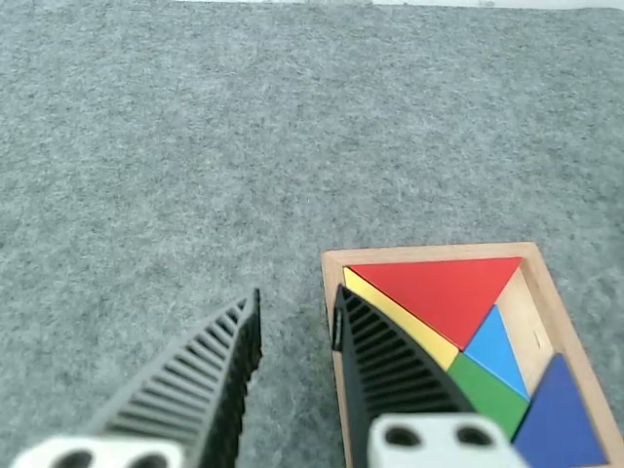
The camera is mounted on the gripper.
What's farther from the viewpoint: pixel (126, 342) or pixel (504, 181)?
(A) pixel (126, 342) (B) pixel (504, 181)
B
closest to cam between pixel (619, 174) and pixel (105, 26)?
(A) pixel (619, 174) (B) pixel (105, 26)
A
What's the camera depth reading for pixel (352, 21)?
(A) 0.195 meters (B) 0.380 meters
B
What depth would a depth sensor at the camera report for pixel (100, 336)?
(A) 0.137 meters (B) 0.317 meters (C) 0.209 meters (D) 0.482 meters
C
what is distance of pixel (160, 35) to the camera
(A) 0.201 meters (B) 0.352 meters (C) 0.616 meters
B
